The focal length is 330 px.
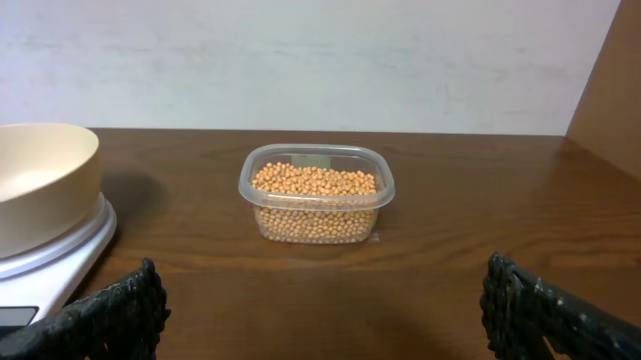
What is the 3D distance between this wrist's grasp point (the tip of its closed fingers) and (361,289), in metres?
0.223

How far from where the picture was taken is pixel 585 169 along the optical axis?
1.740 ft

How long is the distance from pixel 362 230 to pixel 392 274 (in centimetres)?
5.3

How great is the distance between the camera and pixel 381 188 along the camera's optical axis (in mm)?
344

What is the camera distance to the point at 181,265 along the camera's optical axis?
0.319 metres

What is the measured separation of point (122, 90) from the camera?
556mm

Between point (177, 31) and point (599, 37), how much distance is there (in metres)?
0.724

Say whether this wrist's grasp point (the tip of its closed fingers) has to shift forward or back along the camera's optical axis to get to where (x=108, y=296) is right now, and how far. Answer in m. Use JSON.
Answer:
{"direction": "back", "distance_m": 0.018}

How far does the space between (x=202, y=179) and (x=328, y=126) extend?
26.4cm

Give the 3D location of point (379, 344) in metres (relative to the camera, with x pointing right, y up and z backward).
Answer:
(0.049, -0.132, -0.255)

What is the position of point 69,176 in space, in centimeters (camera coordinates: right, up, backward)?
(-20.3, 0.1, -26.3)

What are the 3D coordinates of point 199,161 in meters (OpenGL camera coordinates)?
(-0.182, 0.026, -0.501)

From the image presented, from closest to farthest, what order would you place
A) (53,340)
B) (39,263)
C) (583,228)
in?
1. (53,340)
2. (39,263)
3. (583,228)

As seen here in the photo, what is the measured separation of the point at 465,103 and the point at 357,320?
1.628ft

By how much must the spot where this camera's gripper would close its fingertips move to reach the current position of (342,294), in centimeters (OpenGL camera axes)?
(2.2, -7.1, -20.1)

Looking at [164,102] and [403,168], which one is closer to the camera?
[403,168]

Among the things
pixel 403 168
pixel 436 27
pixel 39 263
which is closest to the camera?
pixel 39 263

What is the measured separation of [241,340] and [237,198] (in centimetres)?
19.9

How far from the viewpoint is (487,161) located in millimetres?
541

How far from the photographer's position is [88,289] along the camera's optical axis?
0.291 meters

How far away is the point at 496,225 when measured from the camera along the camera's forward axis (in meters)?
0.394

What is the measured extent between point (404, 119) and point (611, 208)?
33.5cm

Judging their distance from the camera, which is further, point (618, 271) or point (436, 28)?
point (436, 28)

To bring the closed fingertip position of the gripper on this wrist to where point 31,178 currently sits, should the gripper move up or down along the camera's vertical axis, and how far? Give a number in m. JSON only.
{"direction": "up", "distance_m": 0.034}

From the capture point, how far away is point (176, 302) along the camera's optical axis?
283 millimetres

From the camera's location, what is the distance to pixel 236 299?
288 millimetres

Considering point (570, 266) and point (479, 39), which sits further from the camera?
point (479, 39)
